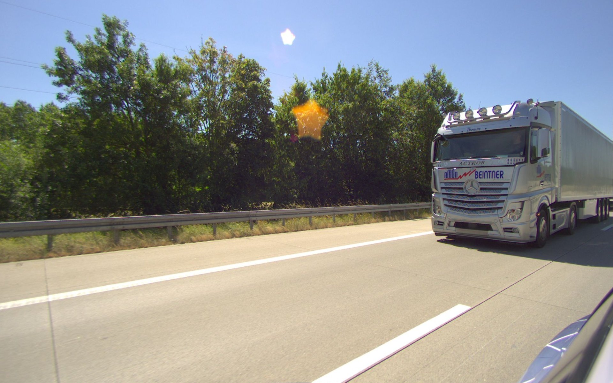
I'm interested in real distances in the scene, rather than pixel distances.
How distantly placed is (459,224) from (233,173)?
32.6ft

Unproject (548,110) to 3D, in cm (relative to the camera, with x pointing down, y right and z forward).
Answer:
(-195, 647, 831)

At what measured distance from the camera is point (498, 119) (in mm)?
8215

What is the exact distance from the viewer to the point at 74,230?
7494 millimetres

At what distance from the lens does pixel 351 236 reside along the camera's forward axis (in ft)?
31.6

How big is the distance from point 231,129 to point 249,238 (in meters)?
10.7

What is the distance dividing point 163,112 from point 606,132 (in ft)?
63.7

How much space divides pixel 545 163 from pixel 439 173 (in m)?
2.52

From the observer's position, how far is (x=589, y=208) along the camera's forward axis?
39.5 feet

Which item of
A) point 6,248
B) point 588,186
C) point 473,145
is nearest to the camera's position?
point 6,248

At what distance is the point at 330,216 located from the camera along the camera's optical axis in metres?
14.7

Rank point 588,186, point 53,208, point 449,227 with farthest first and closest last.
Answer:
point 588,186
point 53,208
point 449,227

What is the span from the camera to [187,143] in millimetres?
13727

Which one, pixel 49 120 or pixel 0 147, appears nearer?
pixel 0 147

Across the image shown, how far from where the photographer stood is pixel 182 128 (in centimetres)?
1330

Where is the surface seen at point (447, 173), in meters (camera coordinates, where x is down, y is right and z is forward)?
(-0.39, 4.15, 9.06)

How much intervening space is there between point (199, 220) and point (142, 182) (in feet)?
13.2

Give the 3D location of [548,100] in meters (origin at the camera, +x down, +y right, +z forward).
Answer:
(-2.34, 6.83, 8.81)

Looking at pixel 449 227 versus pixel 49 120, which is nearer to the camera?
pixel 449 227

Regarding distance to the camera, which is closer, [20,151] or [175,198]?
[20,151]

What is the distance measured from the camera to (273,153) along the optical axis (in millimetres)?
17007

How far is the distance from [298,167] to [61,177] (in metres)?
10.6

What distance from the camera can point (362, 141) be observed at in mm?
20438
